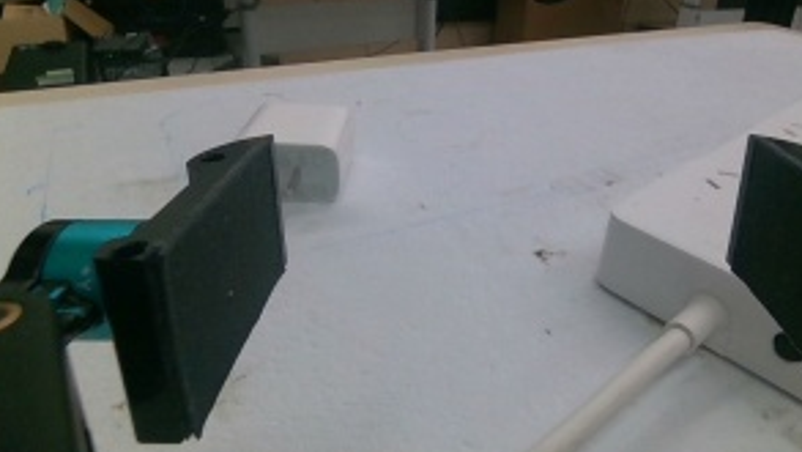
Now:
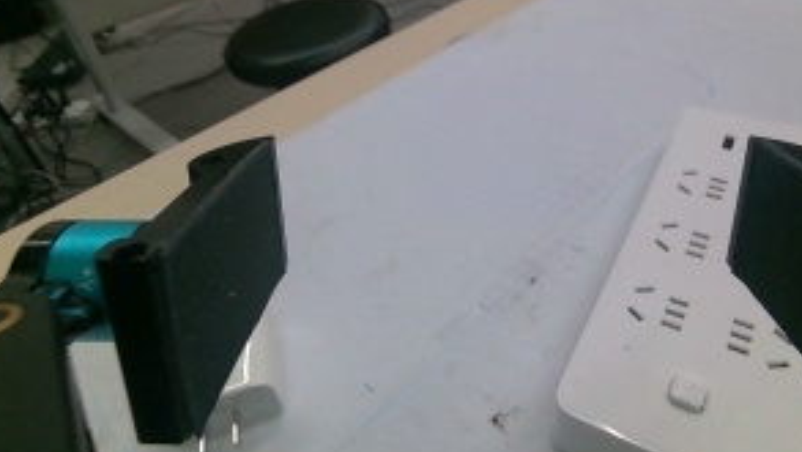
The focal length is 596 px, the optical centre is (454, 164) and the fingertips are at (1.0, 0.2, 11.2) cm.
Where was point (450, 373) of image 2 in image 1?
[505, 216]
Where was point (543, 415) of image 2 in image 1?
[589, 262]
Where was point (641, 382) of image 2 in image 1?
[705, 219]
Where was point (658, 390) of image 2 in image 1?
[722, 228]
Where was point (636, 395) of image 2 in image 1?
[697, 225]
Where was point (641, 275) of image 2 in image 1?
[727, 166]
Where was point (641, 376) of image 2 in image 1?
[706, 216]
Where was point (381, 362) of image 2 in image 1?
[441, 196]
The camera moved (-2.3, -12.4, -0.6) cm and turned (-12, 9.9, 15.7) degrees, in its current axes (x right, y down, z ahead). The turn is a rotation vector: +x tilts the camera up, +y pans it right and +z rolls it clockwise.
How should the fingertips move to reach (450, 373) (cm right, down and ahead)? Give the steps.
Match in image 1: (505, 216)
Lens distortion: small
Corrected for the turn = (505, 216) rotated by (12, -9.9, -15.7) degrees = (398, 90)
Shift in y = 90 - 373 = -283 px
Pixels from centre = 90 - 164 = -74 px
Depth = (focal length * move down - pixels from centre * move ahead) / shift = (596 * (-12.4) - (-74) * (-0.6)) / (-283) = (-7390.4 - 44.4) / (-283) = -7434.8 / (-283) = 26.3 cm
Right of the camera = (x - centre x) * depth / focal length = (450 - 454) * 26.3 / 596 = -0.2 cm
Down from the camera = (y - centre y) * depth / focal length = (373 - 164) * 26.3 / 596 = 9.2 cm
From the fingertips = (right, down, depth) - fingertips = (-0.2, 9.2, 26.3) - (1.0, 0.2, 11.2) = (-1.2, 9.0, 15.1) cm
Would the fingertips close on that exact spot? no
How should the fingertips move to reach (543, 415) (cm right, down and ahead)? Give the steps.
Match in image 1: (589, 262)
Lens distortion: small
Corrected for the turn = (589, 262) rotated by (12, -9.9, -15.7) degrees = (488, 112)
Shift in y = 112 - 415 = -303 px
Pixels from centre = 112 - 164 = -52 px
Depth = (focal length * move down - pixels from centre * move ahead) / shift = (596 * (-12.4) - (-52) * (-0.6)) / (-303) = (-7390.4 - 31.2) / (-303) = -7421.6 / (-303) = 24.5 cm
Right of the camera = (x - centre x) * depth / focal length = (543 - 454) * 24.5 / 596 = 3.7 cm
Down from the camera = (y - centre y) * depth / focal length = (415 - 164) * 24.5 / 596 = 10.3 cm
From the fingertips = (right, down, depth) - fingertips = (3.7, 10.3, 24.5) - (1.0, 0.2, 11.2) = (2.7, 10.1, 13.3) cm
Would the fingertips close on that exact spot? no
